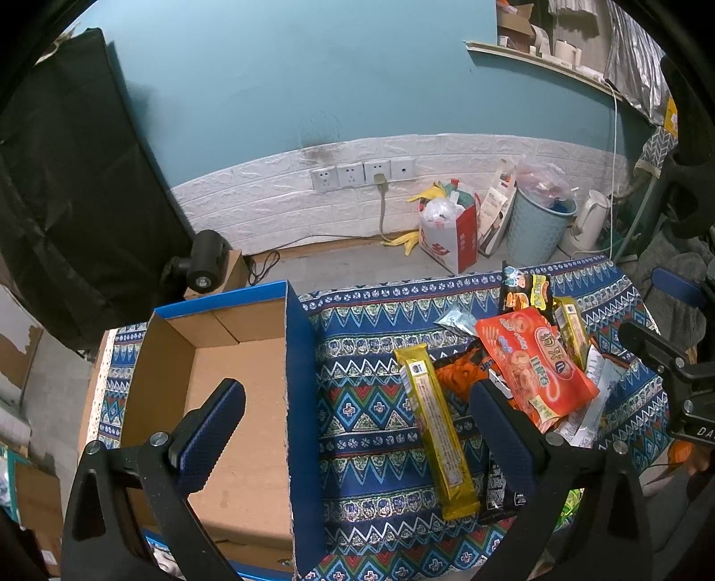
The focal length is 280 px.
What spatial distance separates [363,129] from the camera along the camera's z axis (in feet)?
2.32

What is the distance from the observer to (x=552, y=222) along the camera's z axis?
0.70 m

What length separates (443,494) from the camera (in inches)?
9.06

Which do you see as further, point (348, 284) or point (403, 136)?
point (348, 284)

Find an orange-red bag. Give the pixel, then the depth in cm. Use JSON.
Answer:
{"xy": [534, 364], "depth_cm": 24.2}

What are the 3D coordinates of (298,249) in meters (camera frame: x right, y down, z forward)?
(-0.224, -0.203, 1.053)

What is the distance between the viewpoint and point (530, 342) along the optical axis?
0.847ft

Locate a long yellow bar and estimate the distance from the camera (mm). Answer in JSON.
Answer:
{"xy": [435, 423], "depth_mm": 274}

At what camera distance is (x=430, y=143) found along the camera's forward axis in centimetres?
74.6

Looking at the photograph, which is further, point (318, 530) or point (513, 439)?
point (318, 530)

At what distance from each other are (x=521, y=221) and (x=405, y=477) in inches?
34.67

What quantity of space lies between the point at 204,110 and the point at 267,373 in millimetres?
774

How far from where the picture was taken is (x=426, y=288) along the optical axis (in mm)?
404

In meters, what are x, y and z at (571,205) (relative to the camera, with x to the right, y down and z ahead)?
(0.735, -0.324, 0.675)

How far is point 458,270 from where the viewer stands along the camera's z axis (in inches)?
34.71

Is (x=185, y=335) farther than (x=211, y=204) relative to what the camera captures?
No

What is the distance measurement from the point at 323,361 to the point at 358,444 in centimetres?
11.9

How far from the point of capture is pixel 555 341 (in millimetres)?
252

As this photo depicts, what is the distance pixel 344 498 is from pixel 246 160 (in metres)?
0.90
